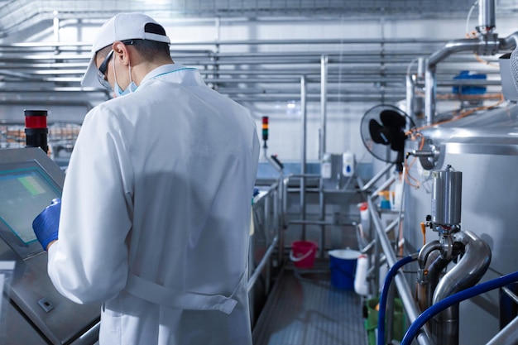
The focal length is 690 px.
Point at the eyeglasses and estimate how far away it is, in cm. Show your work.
Location: (105, 66)
Edge pixels: (99, 82), (126, 40)
Apparent size = sqrt((126 - 99)^2 + (82 - 40)^2) = 50 px
True size ≈ 14.3 cm
Depth = focal length * true size / apparent size = 690 * 14.3 / 50 = 197.3 cm
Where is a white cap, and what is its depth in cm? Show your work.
Location: (122, 33)
Edge pixels: (81, 79), (151, 17)
Apparent size = sqrt((151 - 81)^2 + (79 - 17)^2) = 94 px
True size ≈ 25.1 cm
Depth = focal length * true size / apparent size = 690 * 25.1 / 94 = 184.2 cm
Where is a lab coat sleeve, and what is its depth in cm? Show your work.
Location: (94, 214)
Edge pixels: (84, 302), (106, 108)
Apparent size = sqrt((106 - 84)^2 + (302 - 108)^2) = 195 px
True size ≈ 46.1 cm
Depth = focal length * true size / apparent size = 690 * 46.1 / 195 = 163.1 cm
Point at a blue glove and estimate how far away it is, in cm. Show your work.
Location: (48, 223)
Edge pixels: (43, 249), (55, 198)
Apparent size = sqrt((55 - 43)^2 + (249 - 198)^2) = 52 px
True size ≈ 13.3 cm
Depth = focal length * true size / apparent size = 690 * 13.3 / 52 = 176.5 cm
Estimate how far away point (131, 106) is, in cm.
169.1
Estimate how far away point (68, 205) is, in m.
1.64
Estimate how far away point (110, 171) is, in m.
1.63
